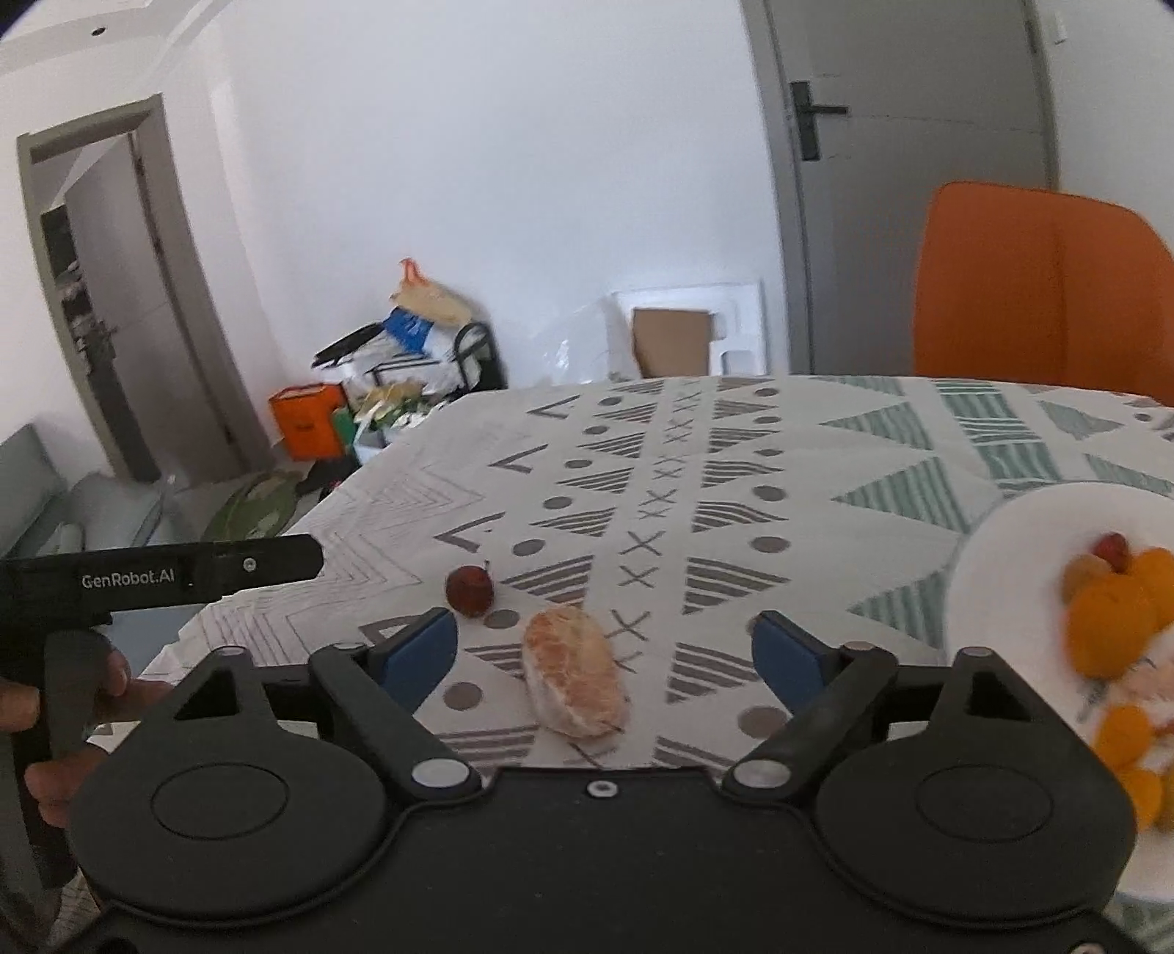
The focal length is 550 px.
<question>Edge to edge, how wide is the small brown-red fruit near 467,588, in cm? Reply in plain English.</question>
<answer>The small brown-red fruit near 467,588 has a width of 2.4 cm.</answer>
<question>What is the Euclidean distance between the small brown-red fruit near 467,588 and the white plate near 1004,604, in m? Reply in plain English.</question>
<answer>The white plate near 1004,604 lies at a distance from the small brown-red fruit near 467,588 of about 0.244 m.</answer>
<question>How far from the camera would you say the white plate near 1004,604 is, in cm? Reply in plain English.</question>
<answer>Seen from the camera, the white plate near 1004,604 lies at a depth of 17.4 cm.</answer>
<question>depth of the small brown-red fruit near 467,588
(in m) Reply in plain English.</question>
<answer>The distance between the lens and the small brown-red fruit near 467,588 is 0.260 m.</answer>
